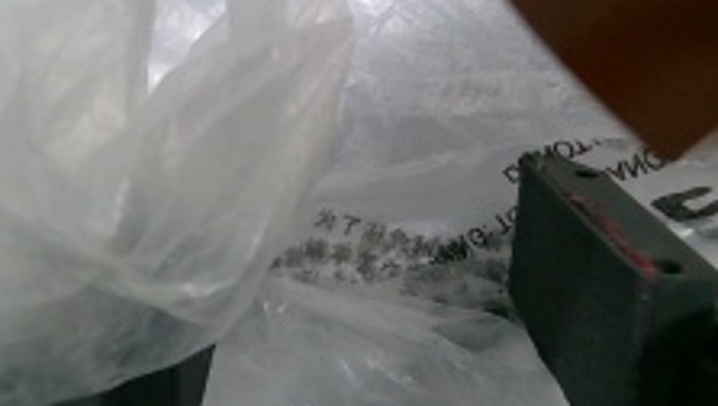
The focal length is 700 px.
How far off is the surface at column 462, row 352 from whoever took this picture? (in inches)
~4.1 inches.

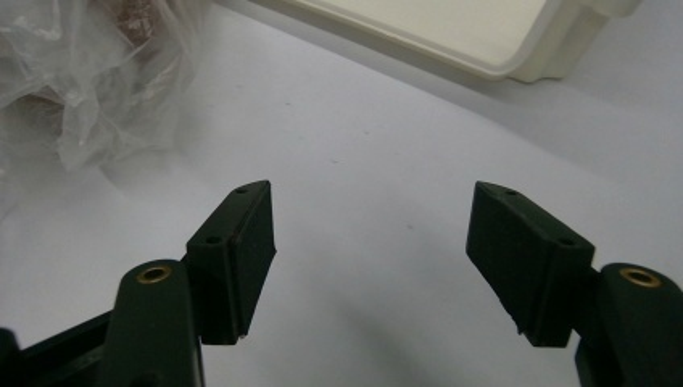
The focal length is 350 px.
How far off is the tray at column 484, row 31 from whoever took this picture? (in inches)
~9.6 inches.

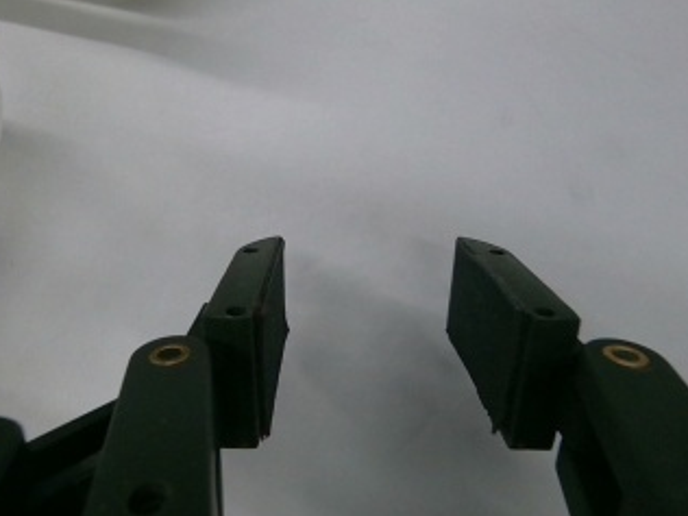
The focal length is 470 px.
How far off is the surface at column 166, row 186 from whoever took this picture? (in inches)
~5.5 inches.

